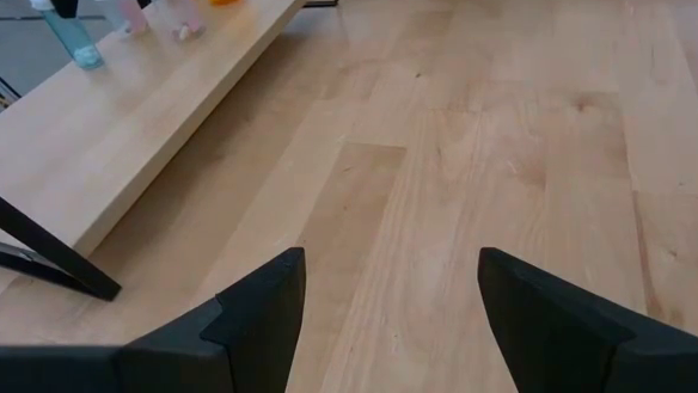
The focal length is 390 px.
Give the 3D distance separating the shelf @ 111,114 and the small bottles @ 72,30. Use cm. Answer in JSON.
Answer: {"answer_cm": 9.7}
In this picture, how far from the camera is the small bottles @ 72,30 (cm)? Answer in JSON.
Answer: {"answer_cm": 33.0}
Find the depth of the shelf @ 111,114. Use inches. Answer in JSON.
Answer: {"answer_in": 11.8}
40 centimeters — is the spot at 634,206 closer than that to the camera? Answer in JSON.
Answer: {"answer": true}
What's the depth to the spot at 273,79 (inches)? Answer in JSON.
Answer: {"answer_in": 14.9}
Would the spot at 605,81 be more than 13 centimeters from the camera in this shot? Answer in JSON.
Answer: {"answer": true}
